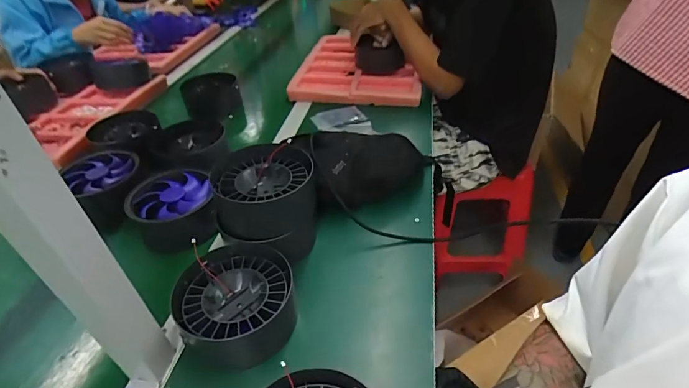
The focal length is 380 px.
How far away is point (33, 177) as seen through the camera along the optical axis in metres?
0.270

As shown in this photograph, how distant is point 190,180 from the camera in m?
0.656

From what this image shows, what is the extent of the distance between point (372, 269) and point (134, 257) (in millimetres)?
393

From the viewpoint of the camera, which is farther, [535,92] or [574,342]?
[535,92]

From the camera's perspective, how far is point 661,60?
0.919 meters

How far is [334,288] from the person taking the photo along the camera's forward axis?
51.9 centimetres

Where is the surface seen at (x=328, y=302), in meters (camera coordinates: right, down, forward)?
(-0.021, 0.141, 0.499)

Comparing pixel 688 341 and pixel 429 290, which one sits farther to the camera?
pixel 429 290

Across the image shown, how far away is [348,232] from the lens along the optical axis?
1.977ft

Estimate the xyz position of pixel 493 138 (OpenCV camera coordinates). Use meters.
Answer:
(0.458, -0.171, 1.180)

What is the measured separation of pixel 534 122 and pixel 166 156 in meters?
1.061

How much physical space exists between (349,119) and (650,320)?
2.400ft

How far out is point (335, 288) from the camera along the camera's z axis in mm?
519

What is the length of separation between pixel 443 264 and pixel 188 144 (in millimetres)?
908

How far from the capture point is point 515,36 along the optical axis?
1.028 metres

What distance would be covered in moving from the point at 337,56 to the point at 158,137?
68.3 centimetres

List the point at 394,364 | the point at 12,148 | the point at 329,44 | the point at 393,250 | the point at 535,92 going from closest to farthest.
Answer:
the point at 12,148
the point at 394,364
the point at 393,250
the point at 535,92
the point at 329,44

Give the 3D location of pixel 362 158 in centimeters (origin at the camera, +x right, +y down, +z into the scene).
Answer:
(3.0, -5.8, 62.6)

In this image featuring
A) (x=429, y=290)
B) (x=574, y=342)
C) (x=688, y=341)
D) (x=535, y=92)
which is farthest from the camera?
(x=535, y=92)

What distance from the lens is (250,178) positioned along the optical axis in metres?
0.552

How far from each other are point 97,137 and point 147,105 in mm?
355

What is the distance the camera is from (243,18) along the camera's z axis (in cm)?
176.5

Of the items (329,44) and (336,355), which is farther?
(329,44)
